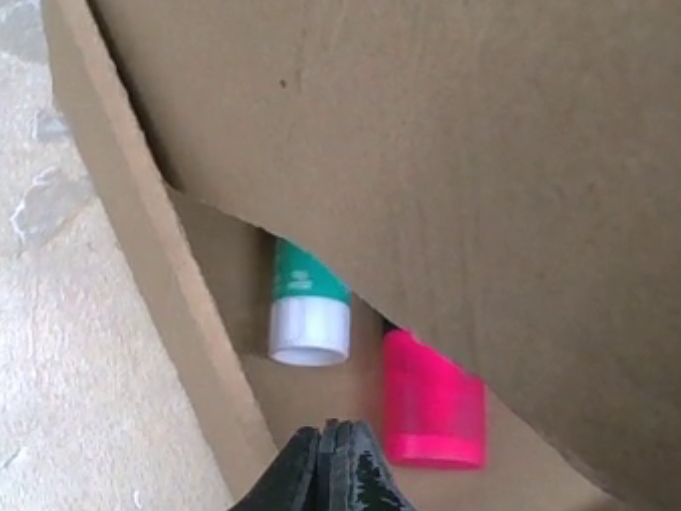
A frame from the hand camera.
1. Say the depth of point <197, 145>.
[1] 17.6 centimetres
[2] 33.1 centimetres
[1]
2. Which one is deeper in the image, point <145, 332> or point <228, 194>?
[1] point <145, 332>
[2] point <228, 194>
[1]
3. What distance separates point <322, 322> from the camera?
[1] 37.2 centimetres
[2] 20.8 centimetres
[2]
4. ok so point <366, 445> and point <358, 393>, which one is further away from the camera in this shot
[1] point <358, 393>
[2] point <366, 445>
[1]
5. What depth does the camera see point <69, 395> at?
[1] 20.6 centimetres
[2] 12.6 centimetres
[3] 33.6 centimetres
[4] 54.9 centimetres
[1]
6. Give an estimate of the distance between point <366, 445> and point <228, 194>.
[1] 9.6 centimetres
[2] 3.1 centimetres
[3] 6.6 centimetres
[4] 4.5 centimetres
[3]
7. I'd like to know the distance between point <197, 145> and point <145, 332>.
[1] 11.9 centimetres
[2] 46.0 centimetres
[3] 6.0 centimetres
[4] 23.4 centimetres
[3]
